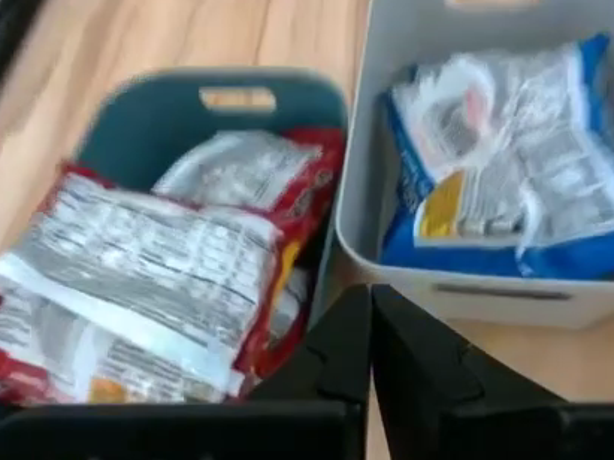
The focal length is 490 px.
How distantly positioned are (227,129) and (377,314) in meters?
0.222

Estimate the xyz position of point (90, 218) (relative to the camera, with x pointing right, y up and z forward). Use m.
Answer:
(-0.098, 0.005, 0.221)

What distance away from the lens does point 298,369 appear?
0.218 feet

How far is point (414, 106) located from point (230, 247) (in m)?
0.110

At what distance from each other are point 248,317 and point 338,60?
0.245 meters

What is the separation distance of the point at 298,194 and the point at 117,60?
0.290 metres

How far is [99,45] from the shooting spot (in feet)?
1.449

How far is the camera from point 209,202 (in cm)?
24.1

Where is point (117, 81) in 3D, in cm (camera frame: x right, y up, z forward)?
(-16.1, 12.7, 41.4)

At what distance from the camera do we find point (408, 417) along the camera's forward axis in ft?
0.241

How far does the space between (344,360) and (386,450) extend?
0.661 feet

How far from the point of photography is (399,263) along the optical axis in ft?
0.662

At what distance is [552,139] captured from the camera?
19.4 cm

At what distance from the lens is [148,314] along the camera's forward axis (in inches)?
6.85

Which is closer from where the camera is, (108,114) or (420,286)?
(420,286)

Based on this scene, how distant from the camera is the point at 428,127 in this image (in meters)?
0.220

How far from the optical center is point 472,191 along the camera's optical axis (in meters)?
0.198

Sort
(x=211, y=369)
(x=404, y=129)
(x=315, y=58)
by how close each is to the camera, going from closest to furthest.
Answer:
(x=211, y=369) → (x=404, y=129) → (x=315, y=58)

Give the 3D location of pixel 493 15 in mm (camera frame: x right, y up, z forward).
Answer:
(102, 117, 258)

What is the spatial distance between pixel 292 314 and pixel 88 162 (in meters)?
0.135

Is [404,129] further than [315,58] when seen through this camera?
No

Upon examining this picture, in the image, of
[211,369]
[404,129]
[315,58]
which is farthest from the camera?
[315,58]
